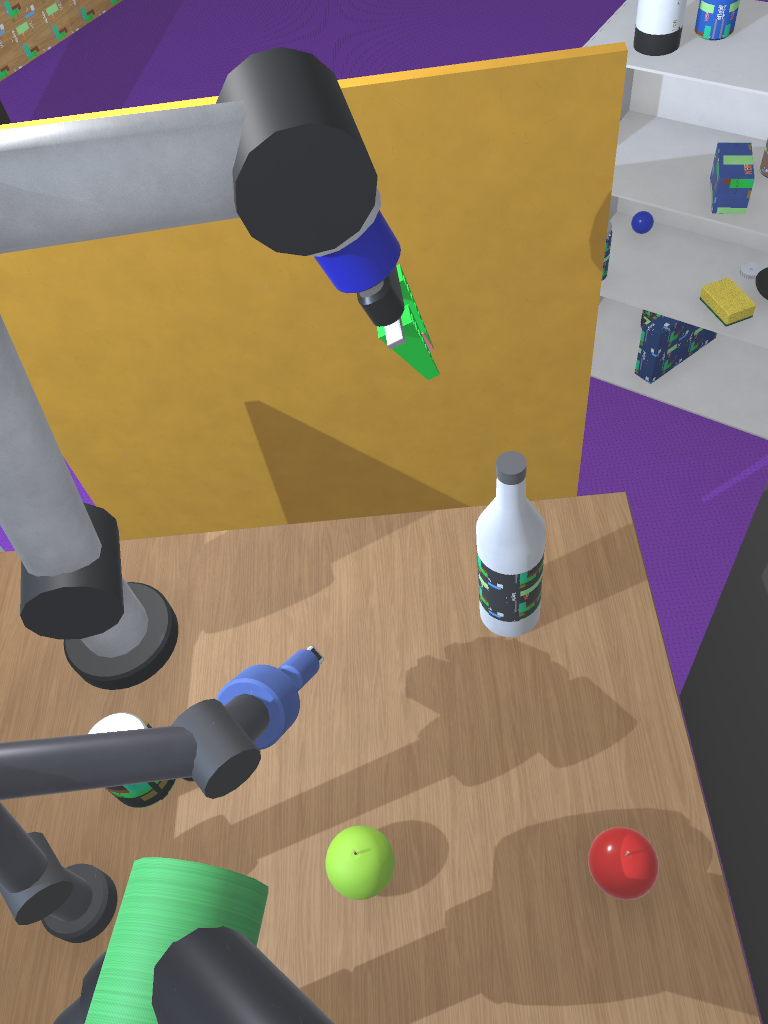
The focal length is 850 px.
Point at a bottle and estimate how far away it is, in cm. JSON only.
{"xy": [510, 553], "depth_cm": 91.6}
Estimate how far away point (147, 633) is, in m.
1.09
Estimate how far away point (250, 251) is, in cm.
119.1
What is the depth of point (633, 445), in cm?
218.1
